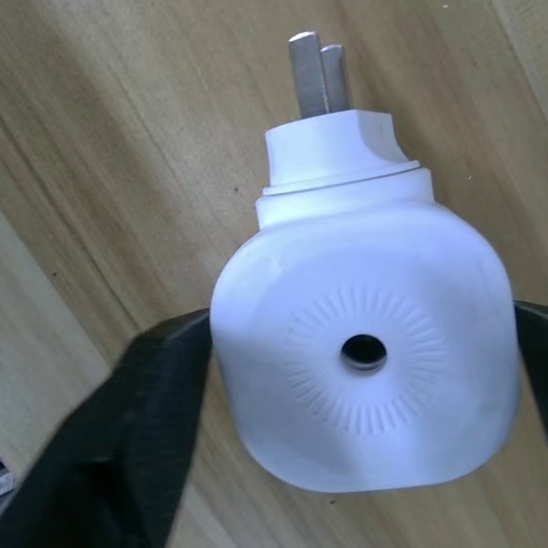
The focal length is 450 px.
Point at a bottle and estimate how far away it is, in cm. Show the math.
Pixel: (364, 320)
Endpoints: (329, 47), (383, 488)
Span in the image = sqrt((383 - 329)**2 + (488 - 47)**2) = 444 px
Real span ~ 8.9 cm
Distance from the camera = focal length * real span / span in the image = 450 * 8.9 / 444 = 9.0 cm
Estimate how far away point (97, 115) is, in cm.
11.5
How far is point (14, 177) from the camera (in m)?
0.120
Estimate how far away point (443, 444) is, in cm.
8.8
